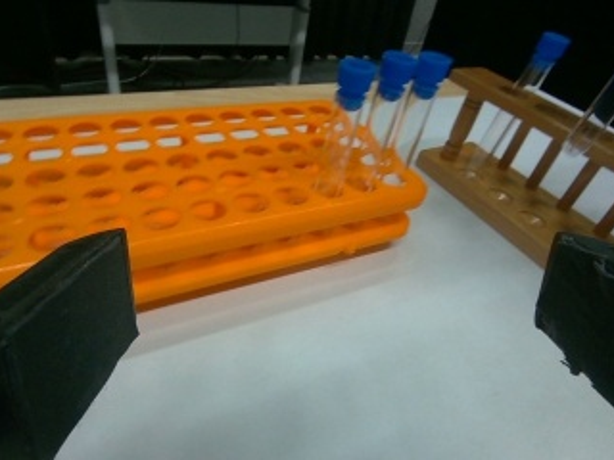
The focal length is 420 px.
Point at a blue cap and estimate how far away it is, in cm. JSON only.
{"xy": [434, 62], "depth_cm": 20.2}
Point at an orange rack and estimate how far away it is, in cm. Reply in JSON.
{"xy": [194, 177], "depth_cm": 22.1}
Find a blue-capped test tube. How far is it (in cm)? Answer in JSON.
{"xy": [553, 43], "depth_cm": 25.7}
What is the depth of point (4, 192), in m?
0.190
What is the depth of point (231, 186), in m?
0.221
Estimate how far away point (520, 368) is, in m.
0.216
